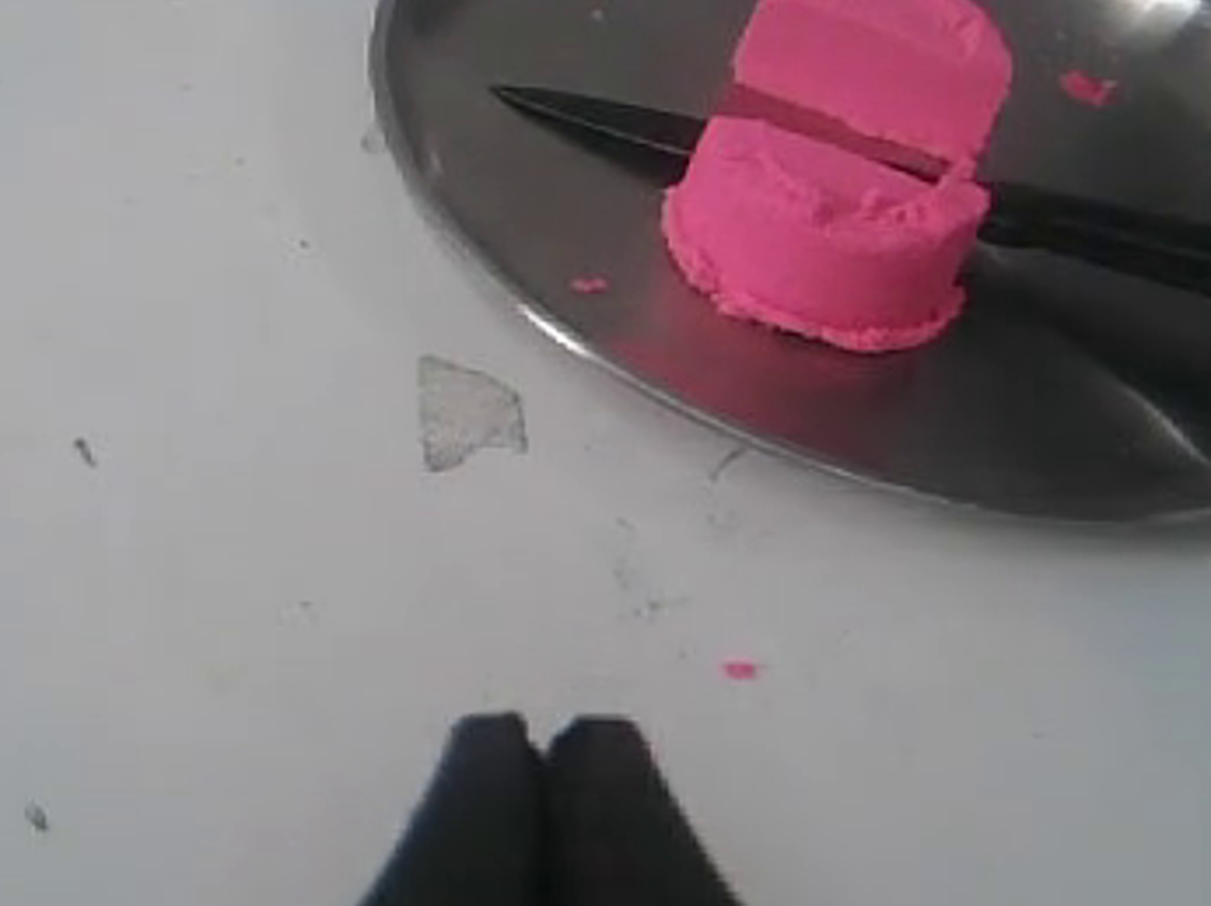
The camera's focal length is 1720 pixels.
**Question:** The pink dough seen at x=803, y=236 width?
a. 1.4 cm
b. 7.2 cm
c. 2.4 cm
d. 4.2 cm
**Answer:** d. 4.2 cm

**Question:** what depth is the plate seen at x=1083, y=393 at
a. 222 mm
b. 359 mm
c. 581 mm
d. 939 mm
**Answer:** b. 359 mm

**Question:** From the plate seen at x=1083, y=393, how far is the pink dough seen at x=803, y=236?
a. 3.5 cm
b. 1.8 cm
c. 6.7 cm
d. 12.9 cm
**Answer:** c. 6.7 cm

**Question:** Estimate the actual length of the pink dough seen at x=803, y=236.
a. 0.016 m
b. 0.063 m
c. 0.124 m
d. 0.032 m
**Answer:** b. 0.063 m

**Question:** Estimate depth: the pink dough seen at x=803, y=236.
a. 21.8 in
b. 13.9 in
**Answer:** b. 13.9 in

